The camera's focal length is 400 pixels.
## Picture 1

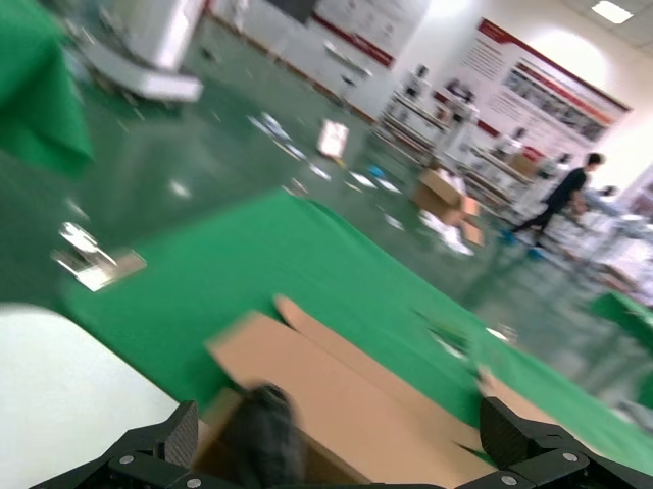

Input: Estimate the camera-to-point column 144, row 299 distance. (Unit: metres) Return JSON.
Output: {"result_m": 0.41}
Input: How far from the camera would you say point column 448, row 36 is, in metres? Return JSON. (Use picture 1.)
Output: {"result_m": 6.58}
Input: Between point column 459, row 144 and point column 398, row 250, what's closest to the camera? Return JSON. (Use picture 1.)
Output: {"result": "point column 398, row 250"}
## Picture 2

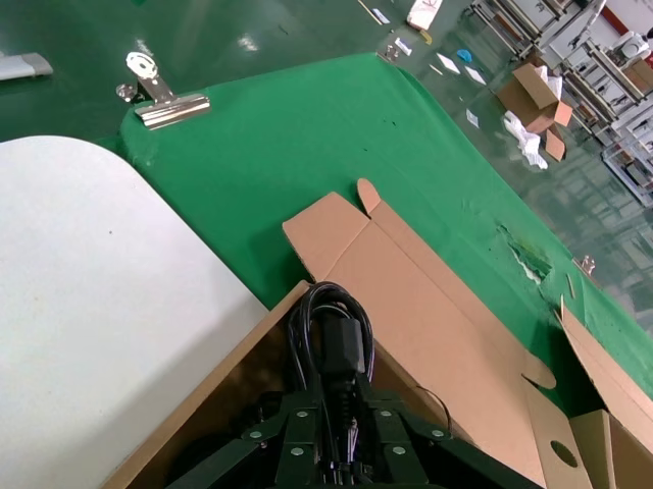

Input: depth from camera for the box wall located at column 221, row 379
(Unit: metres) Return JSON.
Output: {"result_m": 0.19}
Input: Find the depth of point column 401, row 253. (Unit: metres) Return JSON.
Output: {"result_m": 0.40}
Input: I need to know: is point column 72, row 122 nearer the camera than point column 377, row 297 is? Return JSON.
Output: {"result": false}
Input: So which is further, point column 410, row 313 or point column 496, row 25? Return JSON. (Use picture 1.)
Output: {"result": "point column 496, row 25"}
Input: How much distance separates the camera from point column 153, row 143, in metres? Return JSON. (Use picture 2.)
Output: {"result_m": 0.32}
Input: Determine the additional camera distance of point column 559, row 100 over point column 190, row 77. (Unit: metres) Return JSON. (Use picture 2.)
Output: {"result_m": 2.25}
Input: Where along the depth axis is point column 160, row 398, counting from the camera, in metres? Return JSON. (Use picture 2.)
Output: {"result_m": 0.23}
